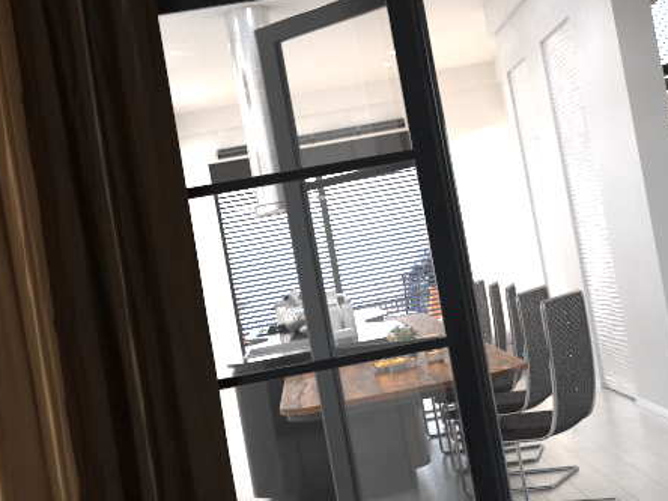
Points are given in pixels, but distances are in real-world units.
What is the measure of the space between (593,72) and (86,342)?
5947 millimetres

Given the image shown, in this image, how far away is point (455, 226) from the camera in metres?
3.58

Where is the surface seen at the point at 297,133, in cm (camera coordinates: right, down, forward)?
(-10, -32, 359)

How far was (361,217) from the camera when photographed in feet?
11.8

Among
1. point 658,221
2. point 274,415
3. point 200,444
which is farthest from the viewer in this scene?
point 658,221

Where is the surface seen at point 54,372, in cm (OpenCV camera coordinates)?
(-67, 29, 328)

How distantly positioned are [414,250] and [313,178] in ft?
1.09

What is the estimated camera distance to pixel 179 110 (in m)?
3.58

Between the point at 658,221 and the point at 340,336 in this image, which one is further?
the point at 658,221

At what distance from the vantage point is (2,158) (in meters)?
3.23

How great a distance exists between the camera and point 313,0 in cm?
359

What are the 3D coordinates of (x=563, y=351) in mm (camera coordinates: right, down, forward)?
(1036, 455, 5976)

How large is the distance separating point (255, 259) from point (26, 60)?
0.78 metres

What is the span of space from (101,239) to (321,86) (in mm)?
735

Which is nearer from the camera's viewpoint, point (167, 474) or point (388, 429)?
point (167, 474)

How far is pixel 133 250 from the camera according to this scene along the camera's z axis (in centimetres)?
326

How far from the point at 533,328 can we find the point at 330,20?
3.65 m

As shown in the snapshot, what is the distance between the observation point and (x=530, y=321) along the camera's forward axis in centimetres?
692

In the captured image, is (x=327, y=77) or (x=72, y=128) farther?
(x=327, y=77)

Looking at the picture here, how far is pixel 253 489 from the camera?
358cm

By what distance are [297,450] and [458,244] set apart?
2.29 ft

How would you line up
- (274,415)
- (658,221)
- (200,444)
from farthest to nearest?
(658,221)
(274,415)
(200,444)

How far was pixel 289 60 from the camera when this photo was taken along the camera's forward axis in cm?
359
